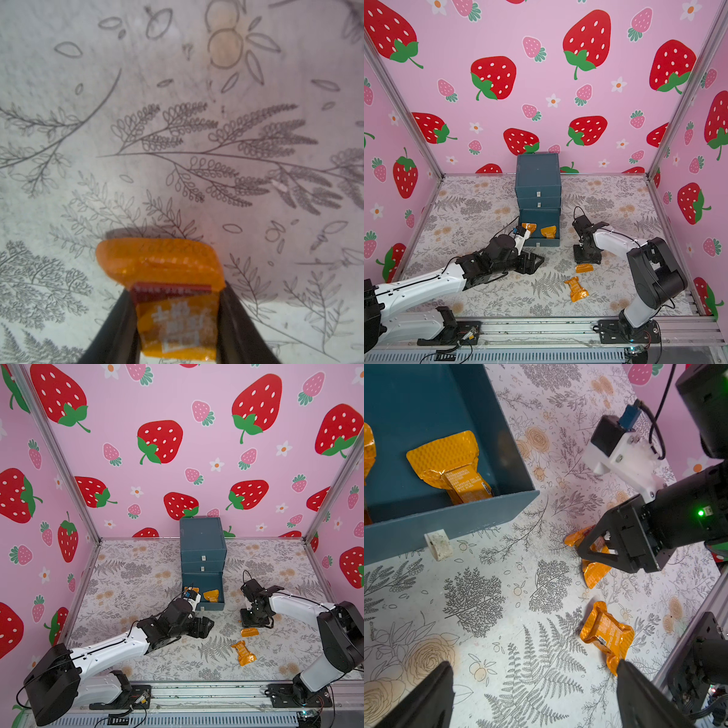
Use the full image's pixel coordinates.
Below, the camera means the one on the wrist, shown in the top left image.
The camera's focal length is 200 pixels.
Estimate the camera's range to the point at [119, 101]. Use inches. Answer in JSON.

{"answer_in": 2.8}

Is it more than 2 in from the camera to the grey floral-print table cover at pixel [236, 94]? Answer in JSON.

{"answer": true}

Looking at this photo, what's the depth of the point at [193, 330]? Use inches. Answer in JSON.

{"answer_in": 3.1}

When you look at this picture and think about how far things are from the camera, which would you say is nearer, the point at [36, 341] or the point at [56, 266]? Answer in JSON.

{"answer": "point at [56, 266]"}

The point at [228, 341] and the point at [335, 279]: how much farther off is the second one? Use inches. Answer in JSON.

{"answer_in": 0.8}

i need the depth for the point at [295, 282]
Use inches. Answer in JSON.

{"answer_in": 3.8}

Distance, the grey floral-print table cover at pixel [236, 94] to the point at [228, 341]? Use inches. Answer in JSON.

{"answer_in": 3.1}

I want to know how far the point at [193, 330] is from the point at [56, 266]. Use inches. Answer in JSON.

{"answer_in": 2.9}

